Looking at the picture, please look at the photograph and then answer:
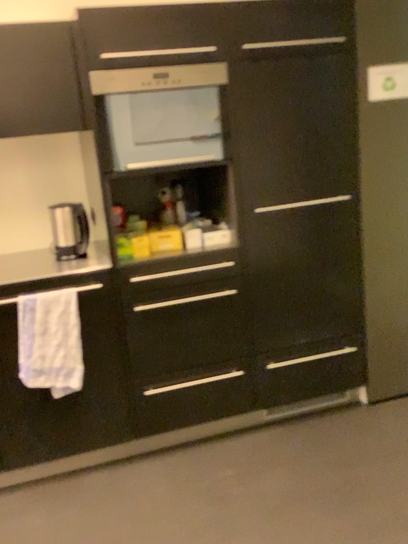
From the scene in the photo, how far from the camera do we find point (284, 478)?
245cm

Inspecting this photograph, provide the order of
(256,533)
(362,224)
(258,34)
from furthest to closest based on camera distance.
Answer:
(362,224) > (258,34) > (256,533)

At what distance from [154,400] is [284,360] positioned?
0.62 m

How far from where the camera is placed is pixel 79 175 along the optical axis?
2.95 m

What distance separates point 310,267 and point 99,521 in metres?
1.35

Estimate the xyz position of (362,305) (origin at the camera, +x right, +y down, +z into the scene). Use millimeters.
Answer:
(737, 154, 2829)

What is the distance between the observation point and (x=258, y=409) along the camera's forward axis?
2.82 meters

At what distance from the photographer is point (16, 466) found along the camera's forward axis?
2.55 m

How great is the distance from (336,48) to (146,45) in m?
0.81

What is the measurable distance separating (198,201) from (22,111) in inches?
34.4

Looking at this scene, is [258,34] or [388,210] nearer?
[258,34]

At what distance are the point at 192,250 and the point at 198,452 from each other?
890 mm

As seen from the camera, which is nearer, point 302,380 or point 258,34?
point 258,34

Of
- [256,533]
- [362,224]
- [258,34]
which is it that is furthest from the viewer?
[362,224]

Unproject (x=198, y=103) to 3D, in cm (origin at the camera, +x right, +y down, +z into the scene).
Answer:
(-2, -67, 242)

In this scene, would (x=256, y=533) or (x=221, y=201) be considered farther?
(x=221, y=201)

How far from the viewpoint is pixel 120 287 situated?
97.6 inches

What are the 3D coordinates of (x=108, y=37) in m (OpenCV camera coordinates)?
(-0.36, -0.88, 2.25)

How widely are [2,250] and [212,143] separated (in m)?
1.16

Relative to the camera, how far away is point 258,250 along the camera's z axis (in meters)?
2.62

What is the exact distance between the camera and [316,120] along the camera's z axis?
2.56 m

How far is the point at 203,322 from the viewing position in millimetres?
2627

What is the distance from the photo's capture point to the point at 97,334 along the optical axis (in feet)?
8.20
